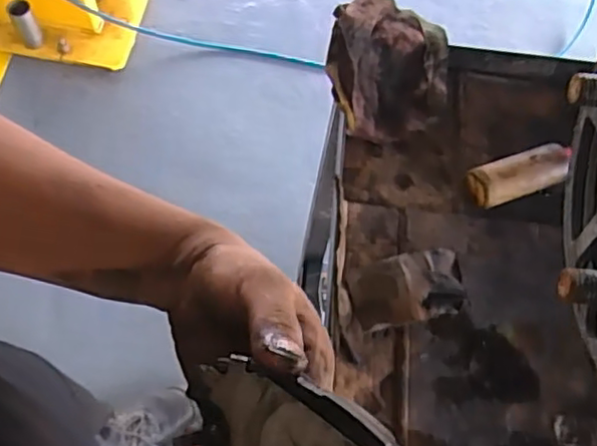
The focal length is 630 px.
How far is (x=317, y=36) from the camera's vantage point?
5.370 feet

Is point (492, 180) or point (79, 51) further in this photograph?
point (79, 51)

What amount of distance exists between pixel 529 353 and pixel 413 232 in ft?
0.522

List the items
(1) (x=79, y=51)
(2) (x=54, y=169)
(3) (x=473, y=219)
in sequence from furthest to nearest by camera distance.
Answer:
(1) (x=79, y=51)
(3) (x=473, y=219)
(2) (x=54, y=169)

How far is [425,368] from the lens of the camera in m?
0.583

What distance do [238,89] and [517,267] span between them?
106.7cm

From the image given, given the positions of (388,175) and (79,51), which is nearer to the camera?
(388,175)

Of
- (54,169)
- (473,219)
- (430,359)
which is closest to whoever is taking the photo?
(54,169)

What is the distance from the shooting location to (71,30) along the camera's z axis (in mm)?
1587

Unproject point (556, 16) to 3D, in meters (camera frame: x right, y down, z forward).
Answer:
(0.669, -0.536, 1.636)

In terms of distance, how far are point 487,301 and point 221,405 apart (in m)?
0.405

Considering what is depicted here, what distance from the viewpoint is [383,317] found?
0.597m

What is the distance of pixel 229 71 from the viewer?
5.247 feet

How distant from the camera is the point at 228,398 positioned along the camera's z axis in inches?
10.99

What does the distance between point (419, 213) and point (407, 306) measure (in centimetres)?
10.2

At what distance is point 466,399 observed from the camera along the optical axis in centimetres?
58.1

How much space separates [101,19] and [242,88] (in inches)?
15.46

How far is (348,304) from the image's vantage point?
0.602 metres

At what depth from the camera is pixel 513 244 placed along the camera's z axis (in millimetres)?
655

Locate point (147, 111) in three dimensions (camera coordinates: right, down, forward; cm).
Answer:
(-37.6, -27.9, 157.5)

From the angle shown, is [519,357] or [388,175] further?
[388,175]

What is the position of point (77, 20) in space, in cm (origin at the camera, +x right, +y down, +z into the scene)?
(-55.0, -50.5, 156.5)

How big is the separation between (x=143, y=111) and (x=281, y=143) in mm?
358
